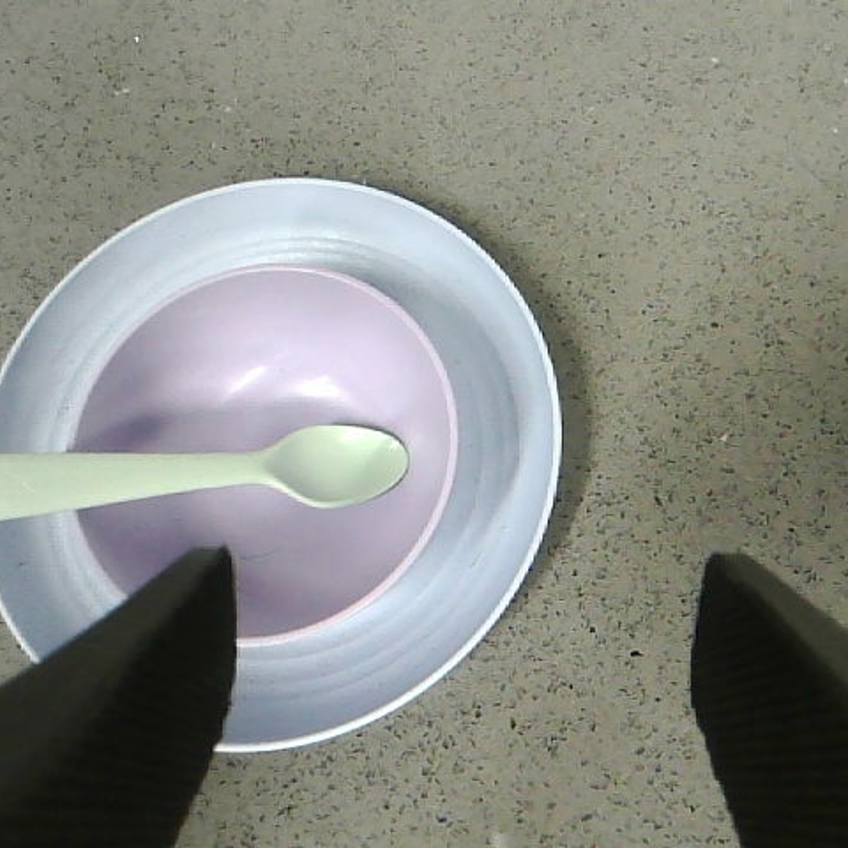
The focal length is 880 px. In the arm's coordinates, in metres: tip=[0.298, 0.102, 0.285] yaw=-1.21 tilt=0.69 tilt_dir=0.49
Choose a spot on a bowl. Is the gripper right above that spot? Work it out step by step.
Bowl: pixel (324, 670)
Going straight down, the gripper lands at: (521, 651)
Offset right in the image ≈ -0.070 m
Offset up in the image ≈ -0.008 m
Image right, in the arm's axes = (cos(yaw), sin(yaw)) = (cos(-1.21), sin(-1.21)) = (0.353, -0.936)
Image up, in the arm's axes = (-sin(yaw), cos(yaw)) = (0.936, 0.353)
Move = offset right * image right + offset up * image up = -0.070 * (0.353, -0.936) + (-0.008) * (0.936, 0.353) = (-0.032, 0.063) m
Target = tip + move = (0.298, 0.102) + (-0.032, 0.063) = (0.266, 0.165) m
Distance to move = sqrt((-0.032)^2 + 0.063^2) = 0.071 m
Lined up (within 0.02 m)? 0.071 >= 0.02, so no
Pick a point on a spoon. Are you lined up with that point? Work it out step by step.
Spoon: pixel (333, 467)
Going straight down, the gripper lands at: (521, 651)
Offset right in the image ≈ -0.071 m
Offset up in the image ≈ 0.065 m
Image right, in the arm's axes = (cos(yaw), sin(yaw)) = (cos(-1.21), sin(-1.21)) = (0.353, -0.936)
Image up, in the arm's axes = (-sin(yaw), cos(yaw)) = (0.936, 0.353)
Move = offset right * image right + offset up * image up = -0.071 * (0.353, -0.936) + 0.065 * (0.936, 0.353) = (0.036, 0.089) m
Target = tip + move = (0.298, 0.102) + (0.036, 0.089) = (0.334, 0.191) m
Distance to move = sqrt(0.036^2 + 0.089^2) = 0.096 m
Lined up (within 0.02 m)? 0.096 >= 0.02, so no
